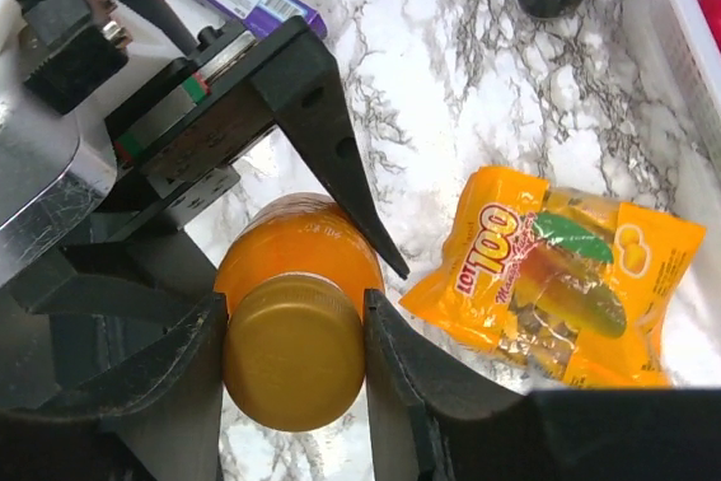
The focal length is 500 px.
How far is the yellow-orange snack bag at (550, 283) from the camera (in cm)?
35.5
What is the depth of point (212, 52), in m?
0.14
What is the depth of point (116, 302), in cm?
16.0
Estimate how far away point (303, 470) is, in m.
0.43
